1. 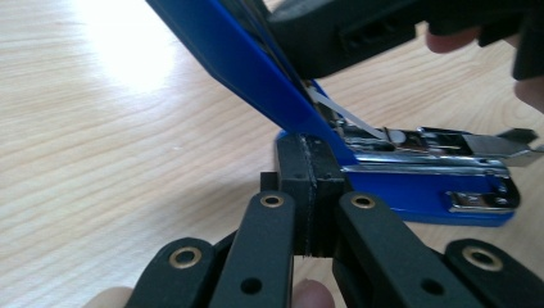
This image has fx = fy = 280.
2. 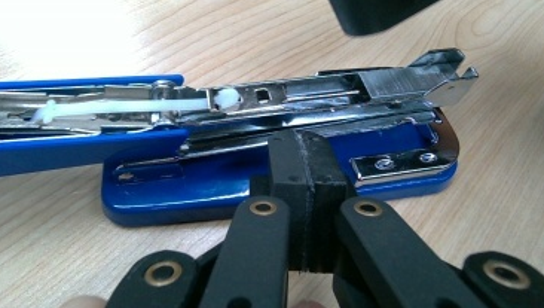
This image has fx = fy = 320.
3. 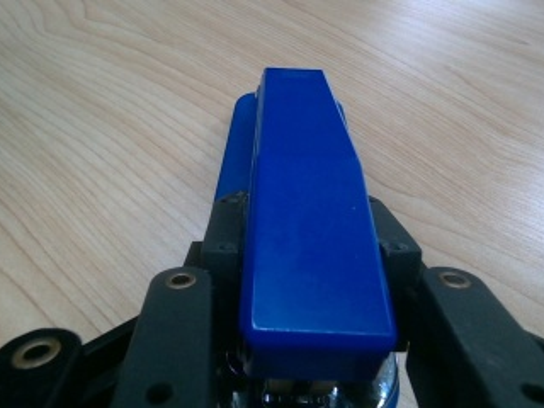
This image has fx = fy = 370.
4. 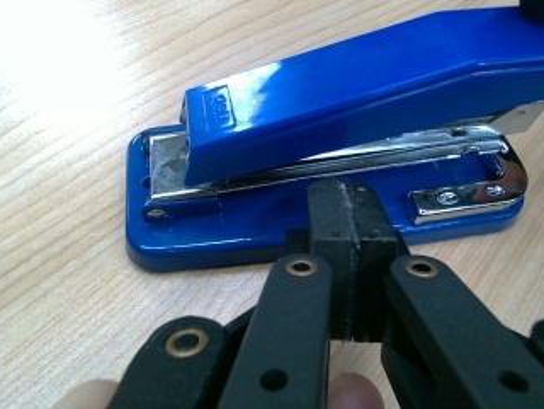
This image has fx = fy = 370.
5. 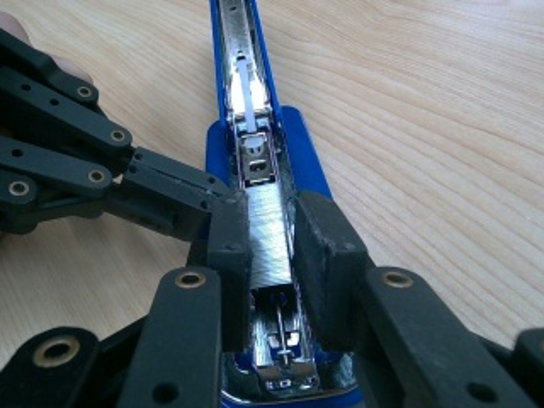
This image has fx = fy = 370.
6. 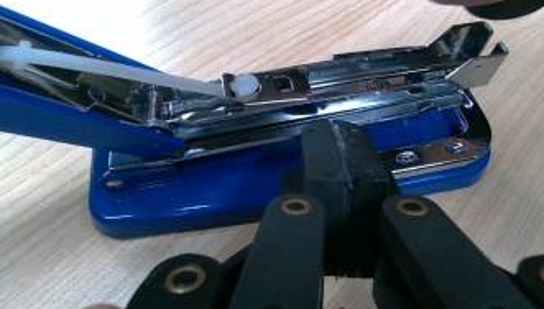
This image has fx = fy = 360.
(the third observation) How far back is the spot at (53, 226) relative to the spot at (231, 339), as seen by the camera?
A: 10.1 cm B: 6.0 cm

B

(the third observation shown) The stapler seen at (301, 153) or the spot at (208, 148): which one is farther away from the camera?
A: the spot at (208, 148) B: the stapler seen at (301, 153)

A

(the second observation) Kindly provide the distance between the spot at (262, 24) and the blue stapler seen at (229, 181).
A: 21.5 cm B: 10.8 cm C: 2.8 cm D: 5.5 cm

B

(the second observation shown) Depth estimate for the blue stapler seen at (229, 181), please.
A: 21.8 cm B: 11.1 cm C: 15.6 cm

B

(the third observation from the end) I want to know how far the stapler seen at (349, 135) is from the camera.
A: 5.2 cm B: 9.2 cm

B

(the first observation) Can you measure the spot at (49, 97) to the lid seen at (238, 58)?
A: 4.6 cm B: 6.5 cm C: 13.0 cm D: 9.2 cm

C

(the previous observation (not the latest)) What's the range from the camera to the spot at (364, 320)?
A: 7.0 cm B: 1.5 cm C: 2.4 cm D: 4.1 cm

A

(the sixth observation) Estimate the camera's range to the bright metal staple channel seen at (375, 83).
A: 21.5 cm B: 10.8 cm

B

